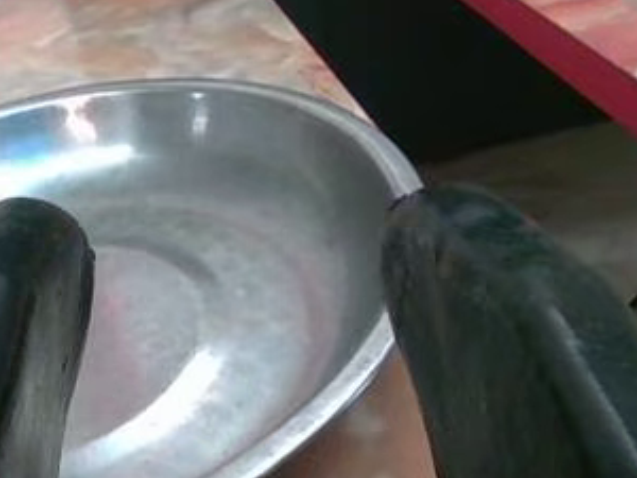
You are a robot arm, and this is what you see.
The distance separating the steel plate @ [151, 298] and the point at [262, 232] is roughly thirty-six millimetres.
The segment joining the point at [156, 453] and the point at [364, 219] has a length of seventy-seven millimetres.
Going straight from the point at [228, 332] to the point at [487, 306] covers one hundred forty-two millimetres.
